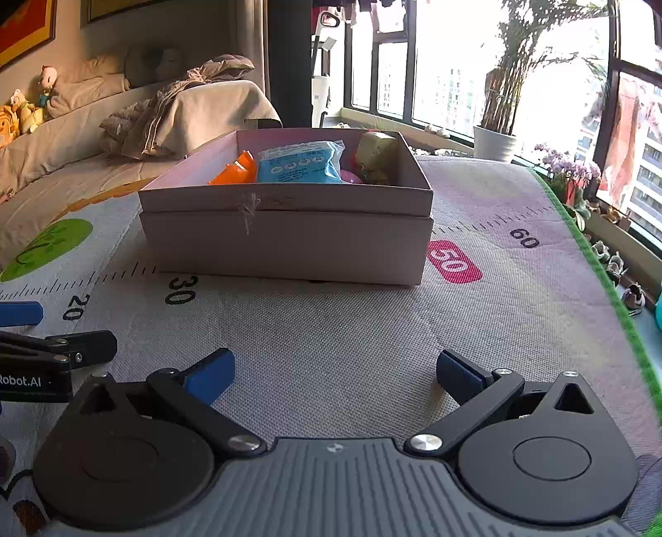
(1) How far away does the yellowish toy seen at <377, 155> sit from the point where this was shot?
Solution: around 290 mm
(2) how far between the yellowish toy seen at <377, 155> and the pale cardboard box seen at <286, 244>
Solution: around 161 mm
(3) Can you tell if the mat seen at <331, 322> is closer to the camera than the orange toy seen at <236, 169>? True or false?
Solution: true
(4) Roughly how far is pixel <172, 100> from the blue packet seen at <298, 161> in the actual scene?
Solution: around 784 mm
(5) Estimate the camera's range to the pale cardboard box seen at <286, 244>.
Solution: around 189 mm
(6) How distant is the mat seen at <331, 322> from pixel <583, 366>?
Solution: around 162 mm
(7) Taking 500 mm as the threshold, is the blue packet seen at <298, 161> beyond it from the camera? True or false?
Solution: false
(8) does pixel <551, 140> sit closer to the lens than pixel <478, 89> does
True or false?
Solution: true
